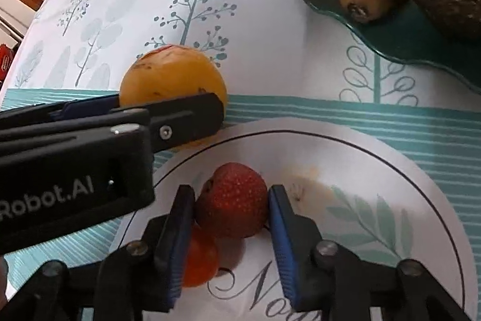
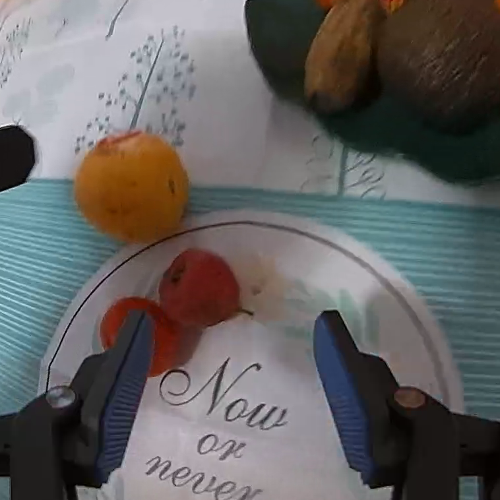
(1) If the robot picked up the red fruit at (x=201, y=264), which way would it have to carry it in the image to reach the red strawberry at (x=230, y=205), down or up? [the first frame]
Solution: up
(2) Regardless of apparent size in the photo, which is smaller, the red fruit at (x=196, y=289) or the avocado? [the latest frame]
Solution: the red fruit
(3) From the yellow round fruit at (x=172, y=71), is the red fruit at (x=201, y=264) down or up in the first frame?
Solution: down
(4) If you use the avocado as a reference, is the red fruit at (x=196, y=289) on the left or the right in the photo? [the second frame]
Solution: left
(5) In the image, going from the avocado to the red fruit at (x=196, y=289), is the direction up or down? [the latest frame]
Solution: down
